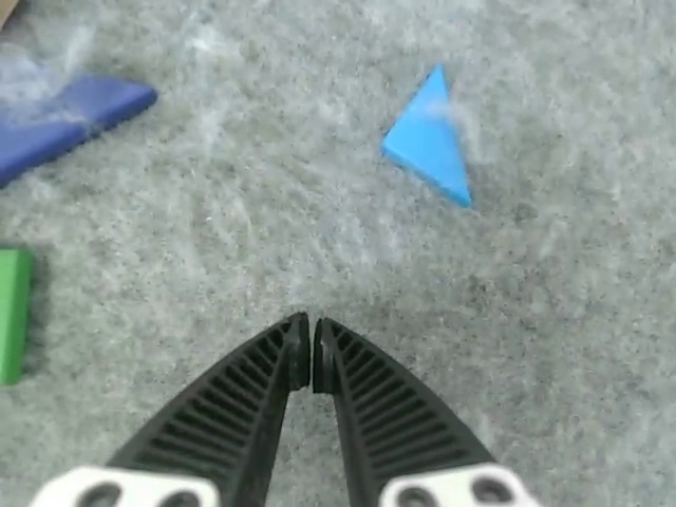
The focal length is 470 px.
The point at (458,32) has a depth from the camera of 0.174 m.
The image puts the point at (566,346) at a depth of 0.164 m.
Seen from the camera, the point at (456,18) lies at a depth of 0.174 m.
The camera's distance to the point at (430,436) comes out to 0.088 m.
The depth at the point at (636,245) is 0.174 m.
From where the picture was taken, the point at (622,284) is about 0.171 m away.
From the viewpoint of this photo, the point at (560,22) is 0.182 m away.
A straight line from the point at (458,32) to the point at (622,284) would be 0.108 m long.
